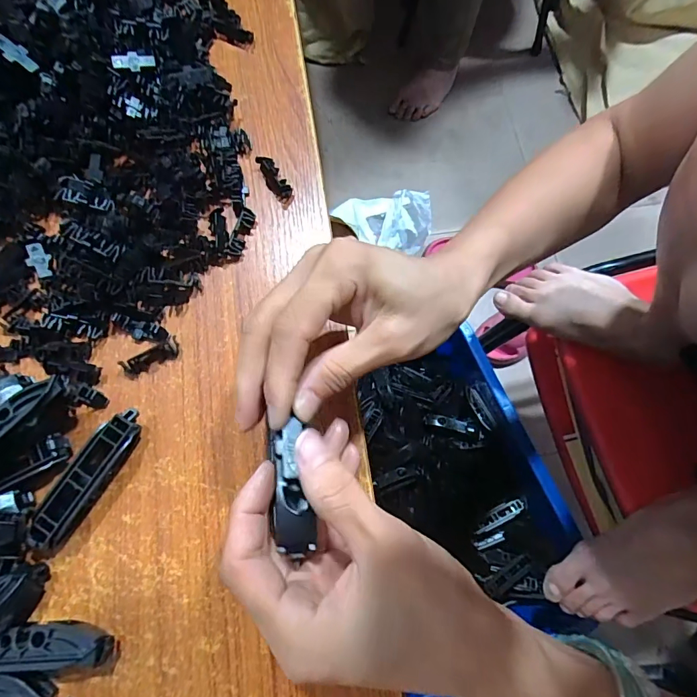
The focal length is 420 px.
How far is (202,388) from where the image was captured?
256 millimetres

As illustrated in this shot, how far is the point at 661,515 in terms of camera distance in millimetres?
386

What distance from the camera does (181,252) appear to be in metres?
0.268

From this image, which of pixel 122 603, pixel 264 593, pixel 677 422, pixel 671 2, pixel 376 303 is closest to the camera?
pixel 264 593

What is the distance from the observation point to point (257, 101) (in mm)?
310

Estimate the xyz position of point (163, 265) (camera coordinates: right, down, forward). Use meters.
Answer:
(-0.115, -0.052, 0.264)

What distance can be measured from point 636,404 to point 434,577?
0.430m

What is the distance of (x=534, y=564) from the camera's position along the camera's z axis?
1.741ft

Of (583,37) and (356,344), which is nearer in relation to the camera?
(356,344)

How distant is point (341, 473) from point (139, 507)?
0.144m

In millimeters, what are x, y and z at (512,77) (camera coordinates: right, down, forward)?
(399, -658, 1032)

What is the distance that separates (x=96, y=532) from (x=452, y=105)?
1.031 metres

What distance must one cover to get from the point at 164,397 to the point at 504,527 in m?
0.478

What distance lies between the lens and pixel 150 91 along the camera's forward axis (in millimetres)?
282

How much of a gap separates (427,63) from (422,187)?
37.3 centimetres

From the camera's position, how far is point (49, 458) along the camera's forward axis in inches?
9.00

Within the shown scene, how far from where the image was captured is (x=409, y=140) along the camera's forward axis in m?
0.969

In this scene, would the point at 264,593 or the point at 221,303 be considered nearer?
the point at 264,593

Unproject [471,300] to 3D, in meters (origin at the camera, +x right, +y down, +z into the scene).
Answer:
(0.060, -0.023, 0.207)

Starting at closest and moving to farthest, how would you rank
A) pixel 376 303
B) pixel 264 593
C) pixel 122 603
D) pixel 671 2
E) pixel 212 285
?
1. pixel 264 593
2. pixel 376 303
3. pixel 122 603
4. pixel 212 285
5. pixel 671 2

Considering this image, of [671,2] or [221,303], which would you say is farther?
[671,2]

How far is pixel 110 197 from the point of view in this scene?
0.897 feet

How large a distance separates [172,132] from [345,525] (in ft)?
0.898
